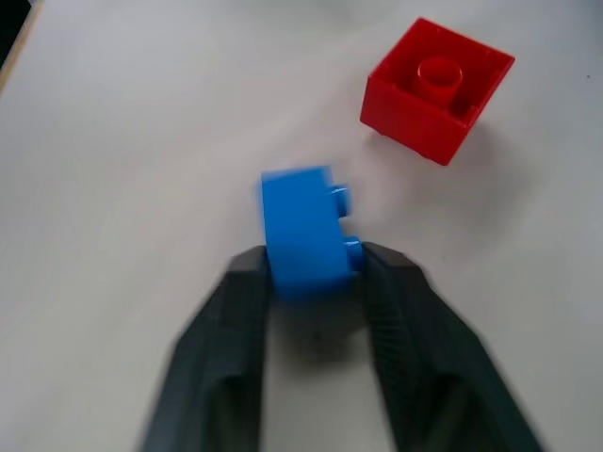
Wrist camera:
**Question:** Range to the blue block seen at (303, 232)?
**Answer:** 9.4 cm

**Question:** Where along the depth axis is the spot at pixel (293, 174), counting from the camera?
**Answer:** 10.3 cm

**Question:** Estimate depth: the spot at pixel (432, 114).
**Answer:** 10.6 cm

